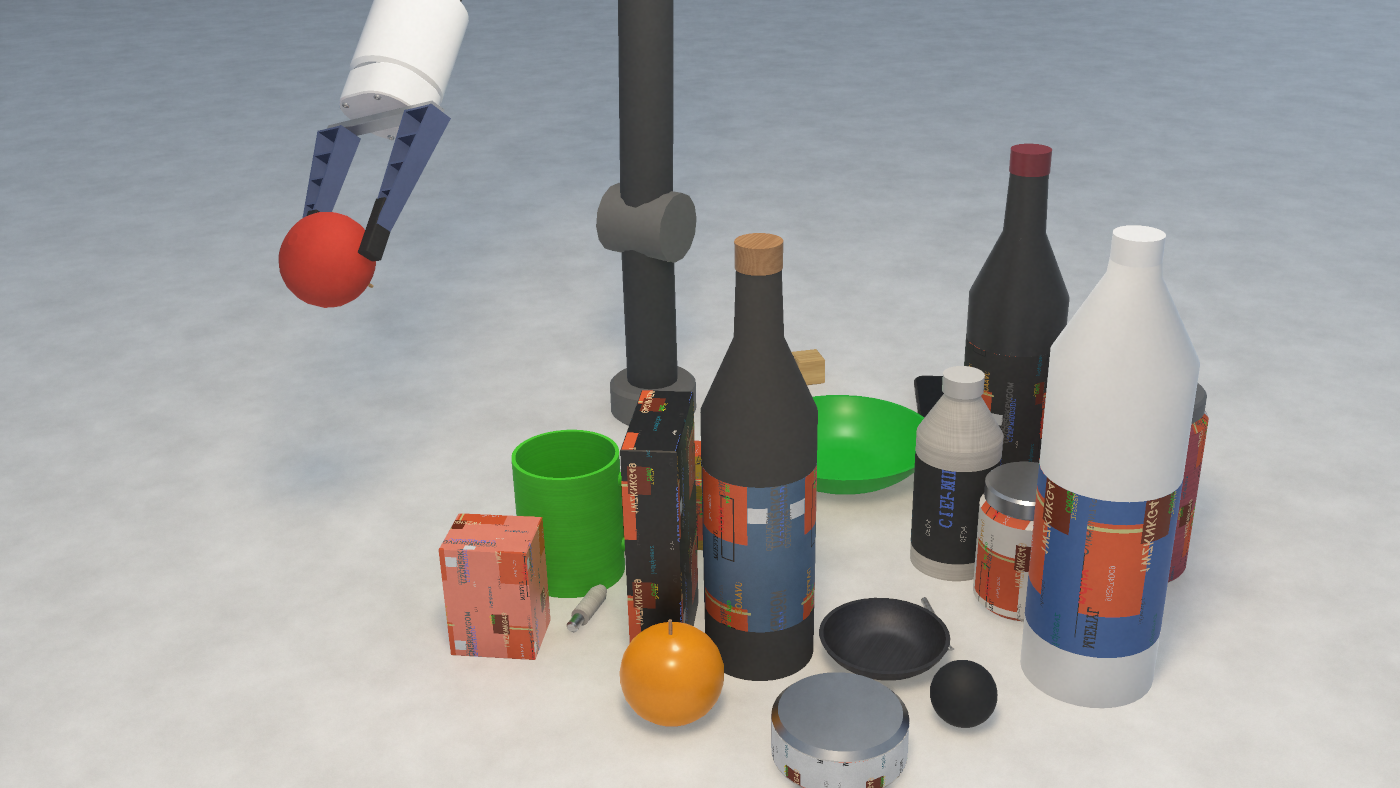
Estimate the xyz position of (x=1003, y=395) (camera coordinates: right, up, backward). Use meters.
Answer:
(0.234, -0.001, -1.059)

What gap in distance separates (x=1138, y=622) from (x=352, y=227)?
565mm

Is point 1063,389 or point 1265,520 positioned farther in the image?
point 1265,520

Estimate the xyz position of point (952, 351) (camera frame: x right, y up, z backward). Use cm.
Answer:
(26.3, 4.4, -142.7)

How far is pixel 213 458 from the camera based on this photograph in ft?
4.076

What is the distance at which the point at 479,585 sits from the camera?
935 millimetres

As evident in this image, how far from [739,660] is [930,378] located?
505mm

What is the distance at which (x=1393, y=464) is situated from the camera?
3.900 ft

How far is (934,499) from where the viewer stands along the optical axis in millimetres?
1015

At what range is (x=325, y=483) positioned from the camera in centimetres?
119.6

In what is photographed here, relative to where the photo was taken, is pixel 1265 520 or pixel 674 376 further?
pixel 674 376

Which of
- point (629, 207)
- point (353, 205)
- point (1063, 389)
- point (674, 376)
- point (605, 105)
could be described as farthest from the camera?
point (605, 105)

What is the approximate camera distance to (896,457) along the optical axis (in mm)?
1202

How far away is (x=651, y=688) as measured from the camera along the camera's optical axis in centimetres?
85.8

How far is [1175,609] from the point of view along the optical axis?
998 mm

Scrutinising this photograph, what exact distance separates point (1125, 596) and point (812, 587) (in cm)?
20.2

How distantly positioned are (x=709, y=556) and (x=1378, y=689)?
45.2 cm

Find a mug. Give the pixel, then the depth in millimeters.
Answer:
(573, 507), 994 millimeters

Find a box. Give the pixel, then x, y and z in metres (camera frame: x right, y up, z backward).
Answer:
(660,511), at (-0.025, -0.076, -0.883)
